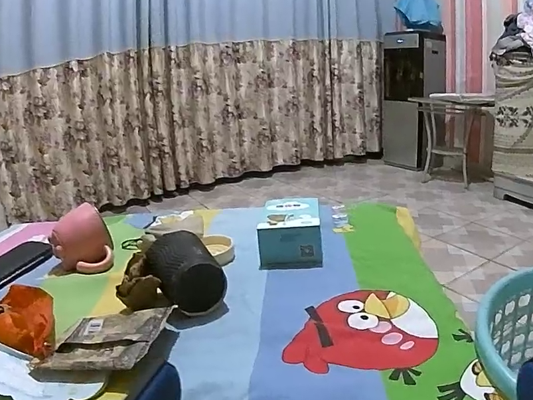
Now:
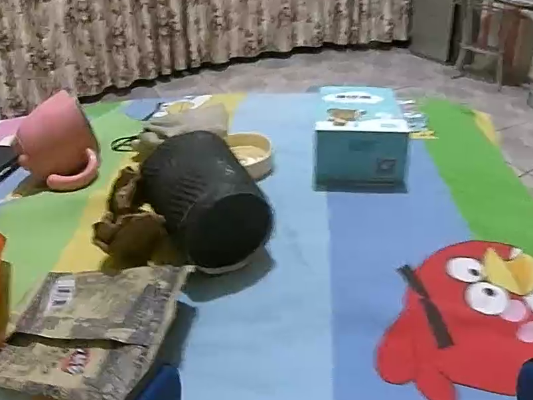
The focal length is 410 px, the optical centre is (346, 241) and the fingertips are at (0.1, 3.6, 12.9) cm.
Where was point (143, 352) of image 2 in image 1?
[146, 344]
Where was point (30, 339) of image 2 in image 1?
[74, 347]
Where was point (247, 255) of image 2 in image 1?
[212, 306]
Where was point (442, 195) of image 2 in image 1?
[347, 267]
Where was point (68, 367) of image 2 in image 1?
[101, 355]
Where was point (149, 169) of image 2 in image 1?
[151, 253]
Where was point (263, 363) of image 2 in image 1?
[214, 357]
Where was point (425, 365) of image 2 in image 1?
[312, 355]
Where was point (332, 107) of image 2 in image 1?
[271, 214]
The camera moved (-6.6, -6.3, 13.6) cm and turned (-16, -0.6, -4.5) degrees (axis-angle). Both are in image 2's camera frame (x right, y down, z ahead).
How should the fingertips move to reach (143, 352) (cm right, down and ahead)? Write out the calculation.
In image 1: (146, 344)
Lens distortion: large, but it mostly cancels out here
Corrected for the turn = (146, 344) rotated by (16, 0.6, 4.5) degrees = (153, 212)
Parallax in y = 212 - 352 = -140 px
Pixels from centre = 212 - 241 = -29 px
Depth = (focal length * move down - pixels from centre * move ahead) / parallax = (410 * (-6.3) - (-29) * 13.6) / (-140) = (-2583 - (-394.4)) / (-140) = -2188.6 / (-140) = 15.6 cm
Right of the camera ~ -8.7 cm
Down from the camera ~ 4.8 cm
Offset = (right, down, depth) - fingertips = (-8.7, 4.8, 15.6) - (0.1, 3.6, 12.9) = (-8.8, 1.2, 2.7) cm
Is that point where the fingertips would close? no
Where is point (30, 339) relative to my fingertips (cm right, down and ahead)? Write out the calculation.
In image 1: (74, 347)
Lens distortion: large, but it mostly cancels out here
Corrected for the turn = (74, 347) rotated by (16, 0.6, 4.5) degrees = (84, 209)
Parallax in y = 209 - 339 = -130 px
Pixels from centre = 209 - 241 = -32 px
Depth = (focal length * move down - pixels from centre * move ahead) / parallax = (410 * (-6.3) - (-32) * 13.6) / (-130) = (-2583 - (-435.2)) / (-130) = -2147.8 / (-130) = 16.5 cm
Right of the camera ~ -16.8 cm
Down from the camera ~ 5.3 cm
Offset = (right, down, depth) - fingertips = (-16.8, 5.3, 16.5) - (0.1, 3.6, 12.9) = (-16.9, 1.7, 3.6) cm
Is that point where the fingertips would close? no
